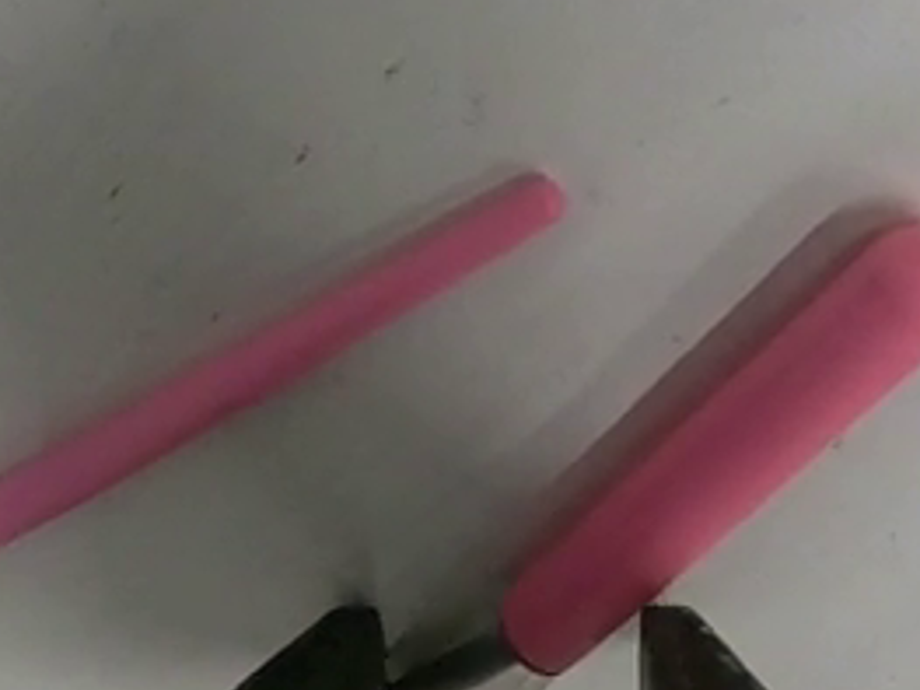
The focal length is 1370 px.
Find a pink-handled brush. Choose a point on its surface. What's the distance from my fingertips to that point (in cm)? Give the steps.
Where the fingertips would meet: pixel (501, 631), depth ≈ 14.9 cm
Pink-handled brush: pixel (890, 302), depth ≈ 11.7 cm
Ahead = object depth − fingertip depth = 11.7 − 14.9 = -3.2 cm
Right of the fingertips ≈ 3.4 cm
Down from the fingertips ≈ -3.2 cm
Total distance = √(ahead² + right² + down²) = √((-3.2)² + 3.4² + (-3.2)²) = 5.7 cm
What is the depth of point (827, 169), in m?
0.112
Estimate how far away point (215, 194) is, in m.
0.107
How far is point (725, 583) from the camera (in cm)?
15.0
